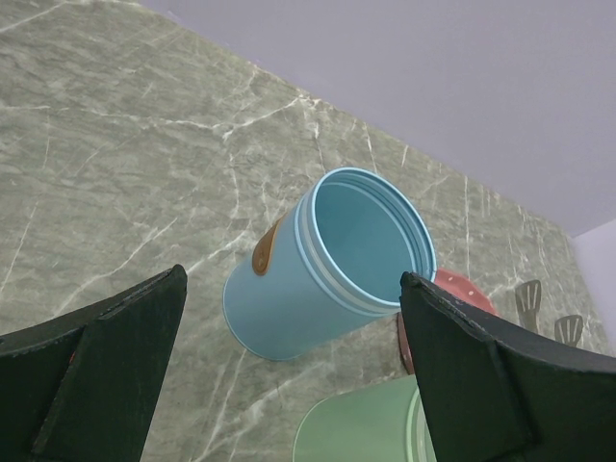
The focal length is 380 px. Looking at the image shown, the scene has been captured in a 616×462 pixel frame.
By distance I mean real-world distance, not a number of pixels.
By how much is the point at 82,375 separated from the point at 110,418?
0.78 inches

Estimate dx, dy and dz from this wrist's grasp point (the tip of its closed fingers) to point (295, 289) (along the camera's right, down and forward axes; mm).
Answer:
(-1, 19, 102)

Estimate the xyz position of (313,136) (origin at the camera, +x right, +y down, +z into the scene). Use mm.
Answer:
(9, -135, 522)

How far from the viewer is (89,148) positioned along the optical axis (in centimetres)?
34.2

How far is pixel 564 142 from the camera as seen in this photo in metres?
0.648

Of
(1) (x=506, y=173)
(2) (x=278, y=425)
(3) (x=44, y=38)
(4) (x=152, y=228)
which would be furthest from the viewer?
(1) (x=506, y=173)

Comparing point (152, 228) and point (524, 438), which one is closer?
point (524, 438)

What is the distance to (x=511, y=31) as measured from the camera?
494mm

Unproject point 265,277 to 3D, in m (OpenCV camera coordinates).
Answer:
(-0.030, 0.032, 0.276)

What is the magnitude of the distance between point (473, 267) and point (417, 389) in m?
0.401

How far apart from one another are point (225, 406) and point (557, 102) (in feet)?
2.093

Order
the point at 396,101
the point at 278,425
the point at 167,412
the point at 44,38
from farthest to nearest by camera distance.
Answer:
the point at 396,101, the point at 44,38, the point at 278,425, the point at 167,412

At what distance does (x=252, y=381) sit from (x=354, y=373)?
0.111 metres

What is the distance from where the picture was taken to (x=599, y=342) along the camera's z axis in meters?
0.683

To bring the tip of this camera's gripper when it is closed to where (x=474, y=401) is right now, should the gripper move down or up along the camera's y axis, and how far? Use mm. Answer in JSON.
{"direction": "down", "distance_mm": 20}

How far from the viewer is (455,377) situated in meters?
0.094

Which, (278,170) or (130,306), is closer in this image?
(130,306)

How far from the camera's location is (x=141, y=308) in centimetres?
11.0

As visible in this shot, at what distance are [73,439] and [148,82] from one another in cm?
41.4

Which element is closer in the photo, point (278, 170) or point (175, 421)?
point (175, 421)

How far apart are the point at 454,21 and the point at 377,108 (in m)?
0.157

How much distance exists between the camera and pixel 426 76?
0.551 meters

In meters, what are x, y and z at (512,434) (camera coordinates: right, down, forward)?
(0.038, 0.037, 0.069)

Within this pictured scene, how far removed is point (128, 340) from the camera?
10.3cm

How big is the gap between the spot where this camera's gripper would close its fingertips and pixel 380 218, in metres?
0.175

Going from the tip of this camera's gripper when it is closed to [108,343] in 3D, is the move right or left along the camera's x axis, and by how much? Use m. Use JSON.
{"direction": "left", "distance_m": 0.043}

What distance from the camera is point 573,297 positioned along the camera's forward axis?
2.335 ft
